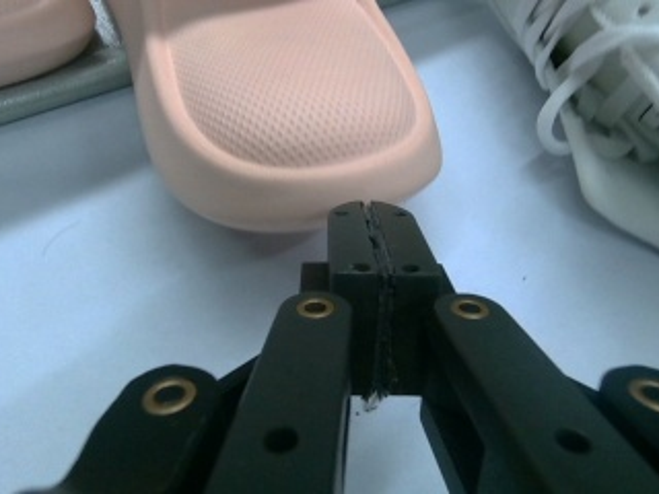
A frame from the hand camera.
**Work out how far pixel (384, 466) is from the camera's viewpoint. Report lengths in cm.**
12.5cm, roughly.

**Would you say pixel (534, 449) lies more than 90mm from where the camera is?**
No

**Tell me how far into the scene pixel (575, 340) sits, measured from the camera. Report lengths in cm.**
Pixel (575, 340) sits about 15.5cm away.

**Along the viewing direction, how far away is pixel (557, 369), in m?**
It's roughly 0.061m from the lens.

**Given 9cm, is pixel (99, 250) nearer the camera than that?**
No

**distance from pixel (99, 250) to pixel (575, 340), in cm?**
16.5cm

